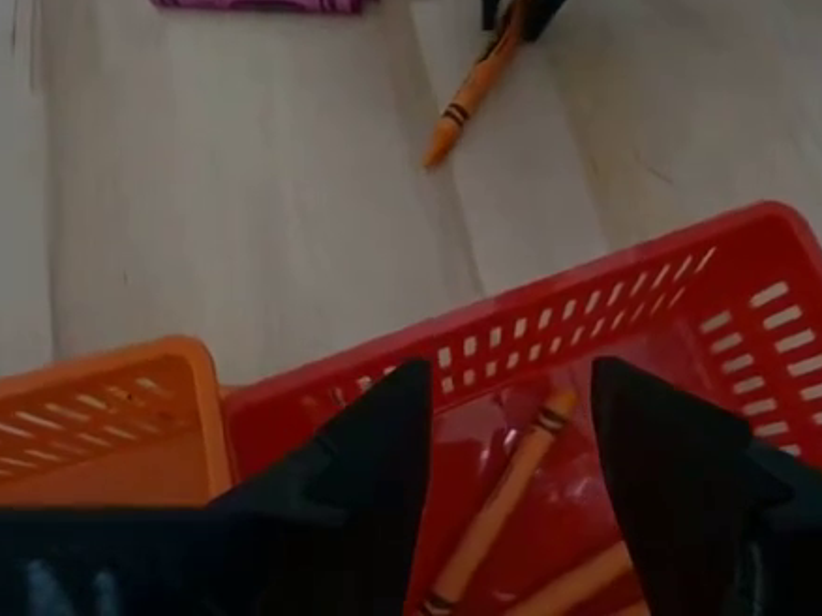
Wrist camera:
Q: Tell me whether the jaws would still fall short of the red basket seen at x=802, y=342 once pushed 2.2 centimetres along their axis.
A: Yes
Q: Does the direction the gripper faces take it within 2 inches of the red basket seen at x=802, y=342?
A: No
